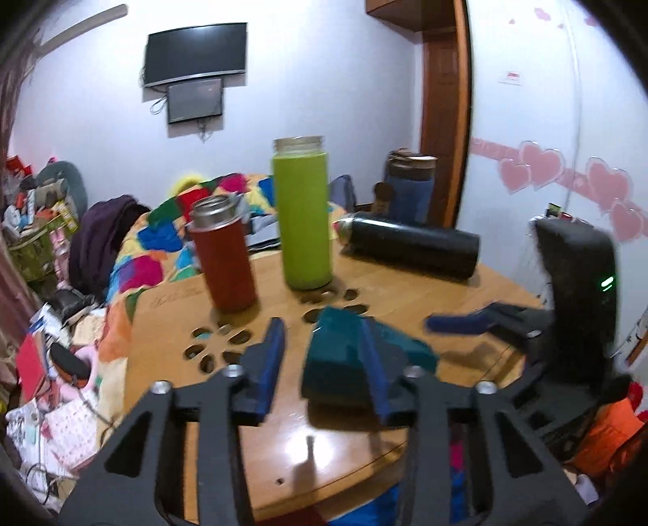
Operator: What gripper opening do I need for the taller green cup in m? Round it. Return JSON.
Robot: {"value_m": 0.06}
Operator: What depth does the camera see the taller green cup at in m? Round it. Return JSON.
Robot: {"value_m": 0.25}
